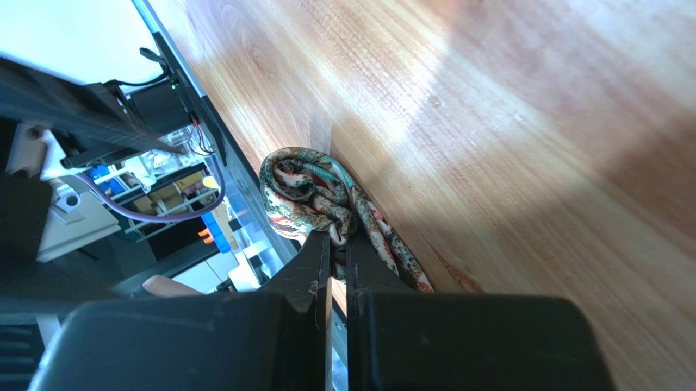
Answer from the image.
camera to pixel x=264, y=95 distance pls The depth is 18.7 centimetres.
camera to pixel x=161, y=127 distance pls The depth is 43.0 centimetres.
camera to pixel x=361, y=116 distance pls The depth is 10.7 centimetres.
